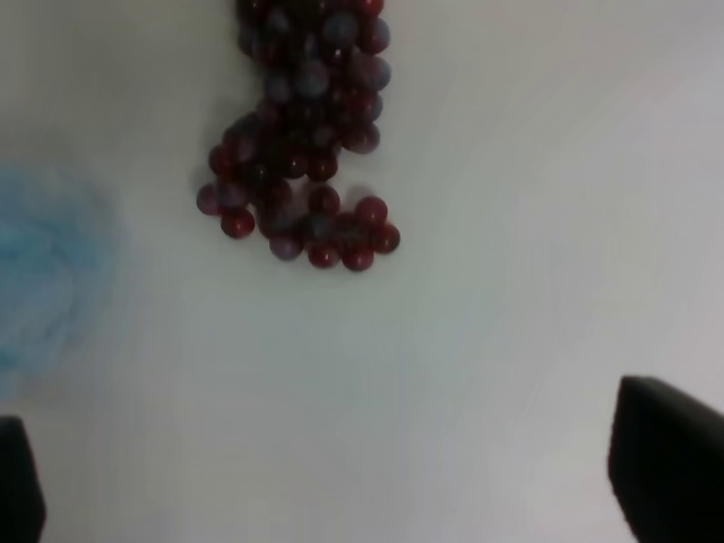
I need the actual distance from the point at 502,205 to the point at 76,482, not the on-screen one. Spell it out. Eleven inches
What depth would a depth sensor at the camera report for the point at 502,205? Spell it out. Fifteen inches
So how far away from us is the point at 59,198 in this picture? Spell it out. Fourteen inches
